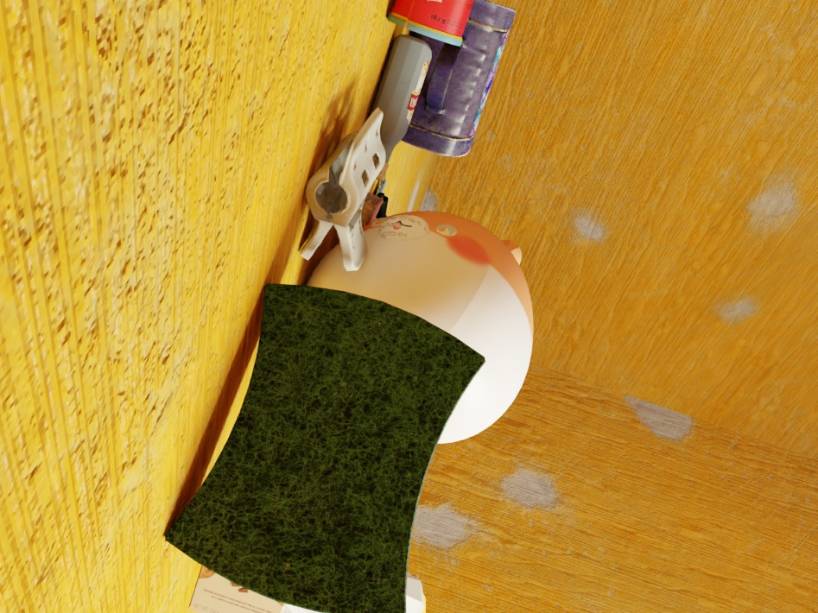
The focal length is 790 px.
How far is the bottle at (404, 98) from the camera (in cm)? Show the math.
Opposite edges: (423, 40), (380, 178)
Physical size ≈ 16.9 cm
Size in pixels = √((423 - 380)² + (178 - 40)²) = 145 px
Distance from the camera = focal length · physical size / size in pixels = 790 · 16.9 / 145 = 92.1 cm
